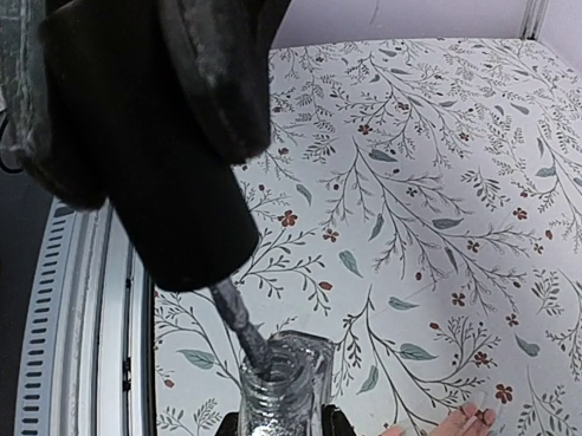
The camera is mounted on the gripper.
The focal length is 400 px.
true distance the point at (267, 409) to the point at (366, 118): 45.4 centimeters
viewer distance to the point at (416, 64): 57.4 centimeters
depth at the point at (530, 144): 45.3 centimeters
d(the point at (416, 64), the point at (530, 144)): 21.9 centimeters
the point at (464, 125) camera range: 47.7 centimeters
